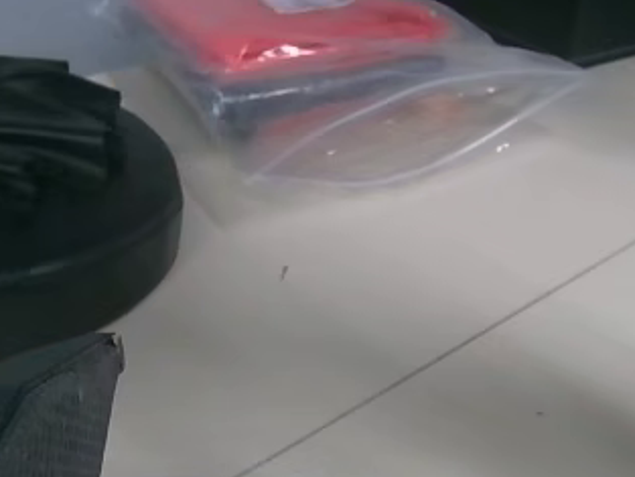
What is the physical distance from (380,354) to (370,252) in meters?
0.08

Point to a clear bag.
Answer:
(323, 65)

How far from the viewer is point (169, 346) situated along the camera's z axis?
0.35 metres

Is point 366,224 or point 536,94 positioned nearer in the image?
point 366,224

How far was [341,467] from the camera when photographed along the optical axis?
0.929ft

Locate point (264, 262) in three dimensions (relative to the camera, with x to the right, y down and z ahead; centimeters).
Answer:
(-2.6, 1.3, 40.1)

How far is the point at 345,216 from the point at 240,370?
0.13 m

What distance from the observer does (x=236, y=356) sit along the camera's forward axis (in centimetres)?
34.1

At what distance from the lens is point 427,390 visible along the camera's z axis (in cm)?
32.1

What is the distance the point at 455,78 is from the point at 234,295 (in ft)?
0.69

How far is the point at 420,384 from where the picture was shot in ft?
1.06

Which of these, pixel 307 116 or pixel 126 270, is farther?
pixel 307 116

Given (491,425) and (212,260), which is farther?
(212,260)

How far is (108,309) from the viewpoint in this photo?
1.187 ft

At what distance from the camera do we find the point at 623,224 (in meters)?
0.44

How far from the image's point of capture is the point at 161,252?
384 millimetres

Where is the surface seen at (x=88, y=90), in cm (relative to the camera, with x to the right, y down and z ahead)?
(-11.6, -7.4, 41.6)

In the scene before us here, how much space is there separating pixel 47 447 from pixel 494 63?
0.48 meters
